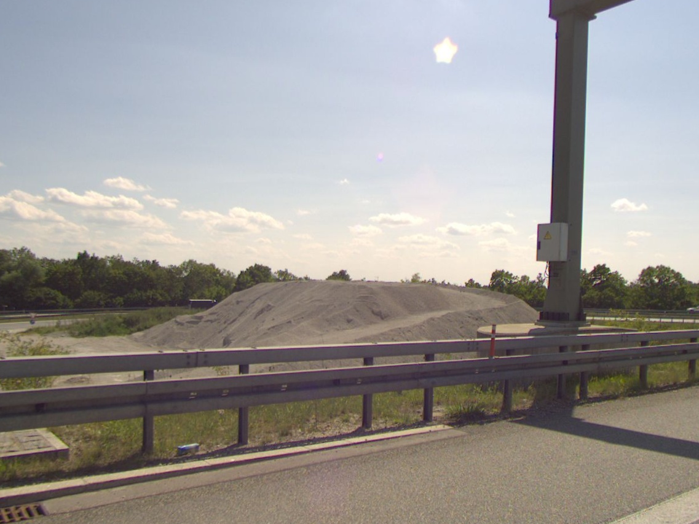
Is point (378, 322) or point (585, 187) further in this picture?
point (378, 322)

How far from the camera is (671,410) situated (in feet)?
26.9

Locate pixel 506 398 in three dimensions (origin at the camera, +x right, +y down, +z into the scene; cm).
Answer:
(231, 194, 896)

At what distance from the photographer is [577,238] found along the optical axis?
1262cm

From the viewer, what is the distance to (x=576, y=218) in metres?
12.6

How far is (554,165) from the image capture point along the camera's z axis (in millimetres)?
12716

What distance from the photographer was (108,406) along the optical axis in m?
34.3

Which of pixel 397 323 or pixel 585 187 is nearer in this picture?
pixel 585 187

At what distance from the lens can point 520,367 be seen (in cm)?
848

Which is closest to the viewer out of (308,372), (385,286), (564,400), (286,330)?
(308,372)

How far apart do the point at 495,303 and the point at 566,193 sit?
2448 inches

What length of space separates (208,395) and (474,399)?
29865 millimetres

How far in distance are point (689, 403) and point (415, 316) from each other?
5544 cm

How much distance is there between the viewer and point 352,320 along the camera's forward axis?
60.5 m

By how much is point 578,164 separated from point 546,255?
1.92 m

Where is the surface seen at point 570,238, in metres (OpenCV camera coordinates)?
(4.40, -0.44, 12.37)

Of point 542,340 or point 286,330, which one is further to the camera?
point 286,330

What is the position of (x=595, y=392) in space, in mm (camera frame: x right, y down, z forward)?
(4061, 2087, 10112)

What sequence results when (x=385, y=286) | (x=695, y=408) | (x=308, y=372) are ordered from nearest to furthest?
(x=308, y=372) < (x=695, y=408) < (x=385, y=286)

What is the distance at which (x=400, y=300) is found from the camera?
66.9 m

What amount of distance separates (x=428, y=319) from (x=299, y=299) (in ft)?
62.8

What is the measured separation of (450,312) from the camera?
199 ft

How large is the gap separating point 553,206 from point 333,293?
55.2 meters
